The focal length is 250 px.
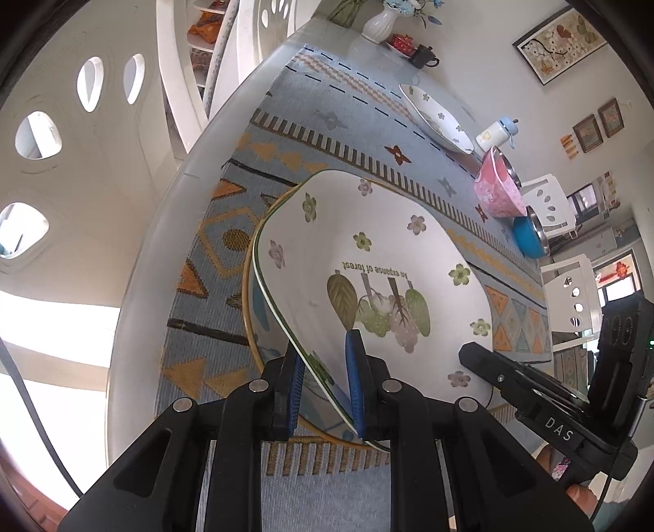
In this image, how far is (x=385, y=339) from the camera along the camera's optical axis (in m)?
0.155

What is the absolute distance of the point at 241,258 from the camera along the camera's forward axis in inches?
6.29

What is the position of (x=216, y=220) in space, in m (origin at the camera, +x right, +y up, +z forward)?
(-0.075, 0.036, 0.160)

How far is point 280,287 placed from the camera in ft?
0.371

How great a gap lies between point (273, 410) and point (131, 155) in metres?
0.260

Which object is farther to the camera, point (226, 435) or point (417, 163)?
point (417, 163)

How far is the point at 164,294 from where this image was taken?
0.423 feet

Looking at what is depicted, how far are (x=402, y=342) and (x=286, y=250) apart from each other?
0.323ft

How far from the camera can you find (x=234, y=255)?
0.158 m

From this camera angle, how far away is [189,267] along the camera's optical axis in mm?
141

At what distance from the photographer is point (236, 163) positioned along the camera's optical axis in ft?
0.597

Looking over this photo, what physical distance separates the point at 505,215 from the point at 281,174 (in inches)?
16.17

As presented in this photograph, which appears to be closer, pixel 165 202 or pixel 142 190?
pixel 165 202

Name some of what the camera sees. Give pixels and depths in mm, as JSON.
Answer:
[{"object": "printed fruit motif", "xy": [380, 287], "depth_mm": 173}]

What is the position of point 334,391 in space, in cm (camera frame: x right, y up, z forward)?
(0.4, -4.9, 9.7)

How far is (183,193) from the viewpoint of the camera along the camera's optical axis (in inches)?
6.06

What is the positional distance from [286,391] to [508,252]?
48.4 cm

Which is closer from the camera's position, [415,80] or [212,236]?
[212,236]
